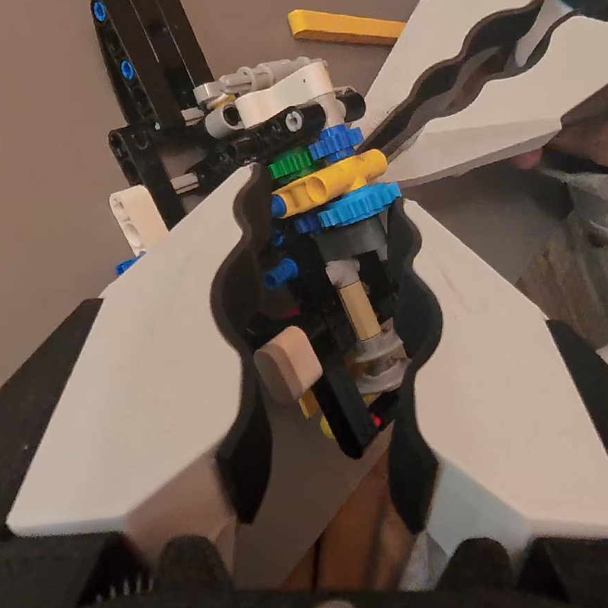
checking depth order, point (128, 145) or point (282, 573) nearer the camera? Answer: Point (128, 145).
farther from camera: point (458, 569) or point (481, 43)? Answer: Point (481, 43).
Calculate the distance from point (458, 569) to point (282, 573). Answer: 12.5 cm.
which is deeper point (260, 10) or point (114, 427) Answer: Point (260, 10).
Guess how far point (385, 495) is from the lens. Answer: 24.0 cm.
